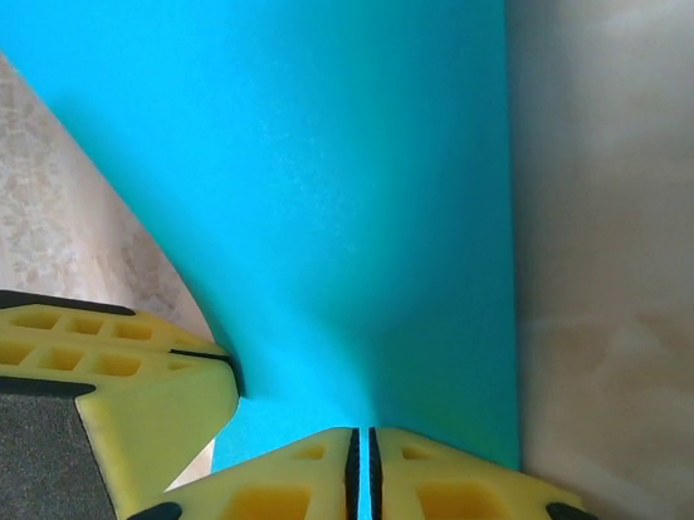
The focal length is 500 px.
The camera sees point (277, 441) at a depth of 128 mm.
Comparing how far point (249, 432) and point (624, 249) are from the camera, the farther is point (249, 432).
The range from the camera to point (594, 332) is 61 mm.
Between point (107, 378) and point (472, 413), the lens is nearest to point (472, 413).
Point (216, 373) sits 127 mm from the camera.
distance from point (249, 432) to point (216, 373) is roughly 24 mm
